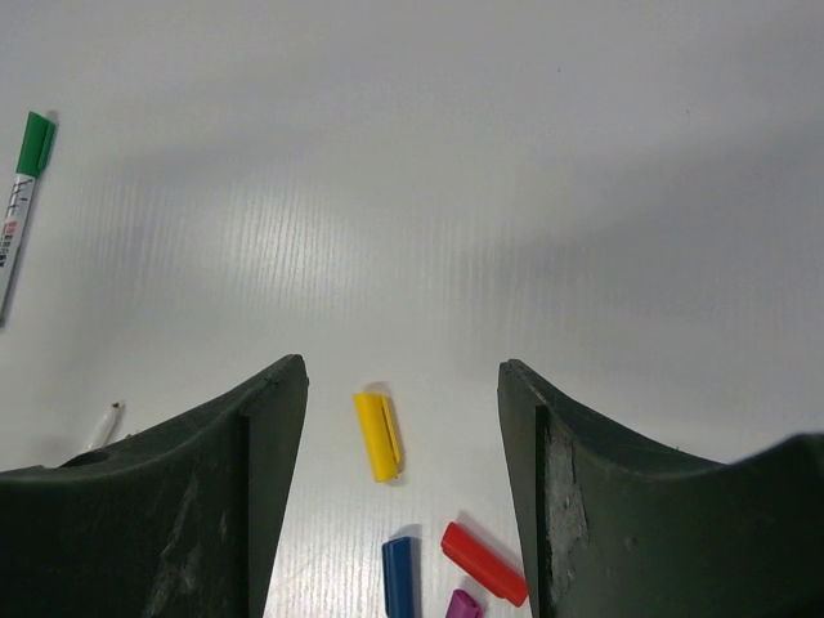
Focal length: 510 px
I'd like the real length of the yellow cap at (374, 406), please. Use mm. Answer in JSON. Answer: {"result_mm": 39}
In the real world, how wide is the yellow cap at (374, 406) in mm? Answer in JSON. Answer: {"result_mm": 14}
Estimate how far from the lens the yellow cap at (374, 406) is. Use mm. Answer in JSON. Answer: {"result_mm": 236}
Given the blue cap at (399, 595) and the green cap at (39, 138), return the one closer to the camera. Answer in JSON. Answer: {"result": "blue cap"}
